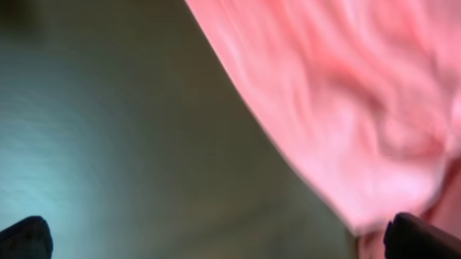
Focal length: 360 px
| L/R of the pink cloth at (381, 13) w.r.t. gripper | right |
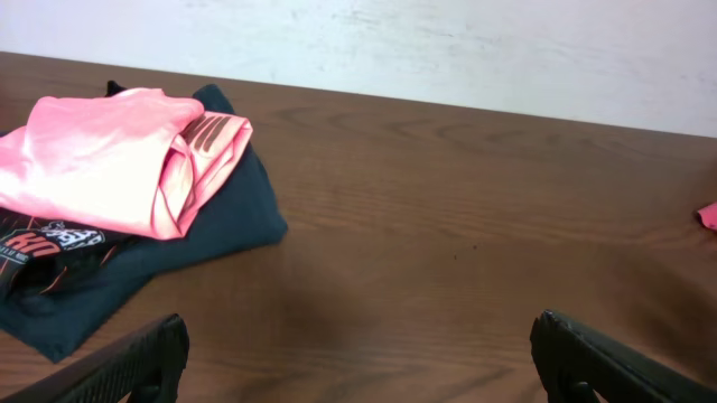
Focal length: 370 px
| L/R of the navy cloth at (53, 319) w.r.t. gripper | left |
